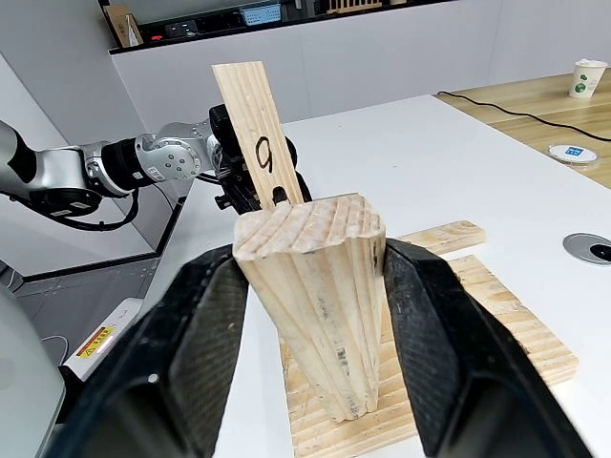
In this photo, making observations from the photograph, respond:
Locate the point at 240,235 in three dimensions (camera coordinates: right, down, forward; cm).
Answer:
(-2.4, -0.1, 9.6)

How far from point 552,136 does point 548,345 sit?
54.6cm

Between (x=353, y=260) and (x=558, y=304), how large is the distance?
0.32 metres

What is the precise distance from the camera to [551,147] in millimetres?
561

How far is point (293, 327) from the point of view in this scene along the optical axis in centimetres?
10.9

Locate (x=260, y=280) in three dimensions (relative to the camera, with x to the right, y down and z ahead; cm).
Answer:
(-1.6, 1.3, 9.1)

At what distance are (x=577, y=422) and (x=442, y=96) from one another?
950 mm

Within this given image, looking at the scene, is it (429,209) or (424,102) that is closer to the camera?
(429,209)

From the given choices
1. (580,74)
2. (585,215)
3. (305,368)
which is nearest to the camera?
(305,368)

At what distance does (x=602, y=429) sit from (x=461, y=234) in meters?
0.23

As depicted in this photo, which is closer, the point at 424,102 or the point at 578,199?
the point at 578,199

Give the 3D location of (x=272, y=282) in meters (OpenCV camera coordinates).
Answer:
(-0.012, 0.014, 0.092)

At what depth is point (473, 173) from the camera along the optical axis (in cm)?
52.0

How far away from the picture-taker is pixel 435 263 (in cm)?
7.3

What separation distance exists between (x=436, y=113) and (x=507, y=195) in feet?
1.40

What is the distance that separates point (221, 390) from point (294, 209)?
0.06m

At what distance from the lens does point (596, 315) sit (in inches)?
11.05

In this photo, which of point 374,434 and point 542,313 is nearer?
point 374,434

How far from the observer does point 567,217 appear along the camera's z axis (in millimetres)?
394

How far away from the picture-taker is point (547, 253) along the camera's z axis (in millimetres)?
352

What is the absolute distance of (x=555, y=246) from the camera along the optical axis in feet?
1.18

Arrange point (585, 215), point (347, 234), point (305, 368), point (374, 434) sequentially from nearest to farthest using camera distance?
point (347, 234), point (305, 368), point (374, 434), point (585, 215)

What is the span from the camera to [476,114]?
0.76 meters
